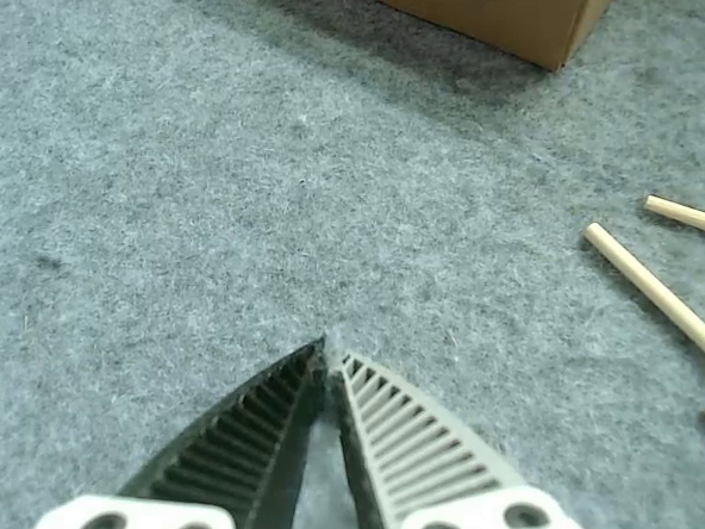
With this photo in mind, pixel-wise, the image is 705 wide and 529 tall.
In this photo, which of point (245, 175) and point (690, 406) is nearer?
point (690, 406)

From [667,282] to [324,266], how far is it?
10.9 cm

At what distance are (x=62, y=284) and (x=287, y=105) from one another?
0.347ft

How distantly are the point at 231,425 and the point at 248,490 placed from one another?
0.018m

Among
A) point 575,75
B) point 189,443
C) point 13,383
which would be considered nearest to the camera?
point 189,443

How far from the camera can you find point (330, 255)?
7.26 inches

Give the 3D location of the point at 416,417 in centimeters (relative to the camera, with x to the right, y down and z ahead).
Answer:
(1.3, 3.1, 10.9)

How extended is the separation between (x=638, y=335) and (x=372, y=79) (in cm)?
13.3

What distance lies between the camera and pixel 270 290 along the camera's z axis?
0.181m

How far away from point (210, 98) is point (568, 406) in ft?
0.568

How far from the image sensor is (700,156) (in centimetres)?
18.6

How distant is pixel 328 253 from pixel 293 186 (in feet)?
0.100

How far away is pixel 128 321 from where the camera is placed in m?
0.181

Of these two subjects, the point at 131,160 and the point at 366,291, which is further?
the point at 131,160

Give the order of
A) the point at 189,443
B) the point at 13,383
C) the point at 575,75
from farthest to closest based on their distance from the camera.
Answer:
the point at 575,75 > the point at 13,383 > the point at 189,443

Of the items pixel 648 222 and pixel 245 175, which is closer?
pixel 648 222

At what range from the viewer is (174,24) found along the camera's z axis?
237 mm

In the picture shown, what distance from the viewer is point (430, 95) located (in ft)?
0.681

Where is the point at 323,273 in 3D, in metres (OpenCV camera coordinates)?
(-0.010, 0.003, 0.182)

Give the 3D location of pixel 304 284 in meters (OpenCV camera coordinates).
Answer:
(-0.016, 0.007, 0.181)

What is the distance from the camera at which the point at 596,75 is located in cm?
20.4

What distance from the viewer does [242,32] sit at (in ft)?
0.757

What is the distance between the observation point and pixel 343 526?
0.493ft
